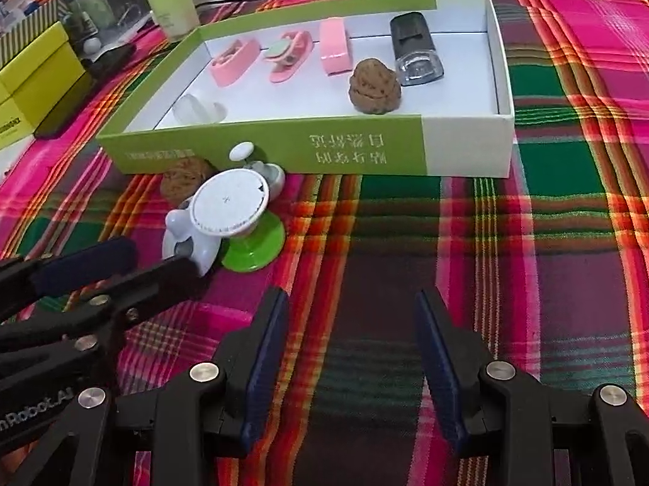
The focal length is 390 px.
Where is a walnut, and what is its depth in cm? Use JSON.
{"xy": [374, 84], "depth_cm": 19.2}
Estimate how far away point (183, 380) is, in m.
0.07
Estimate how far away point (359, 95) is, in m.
0.20
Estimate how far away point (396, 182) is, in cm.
17.6
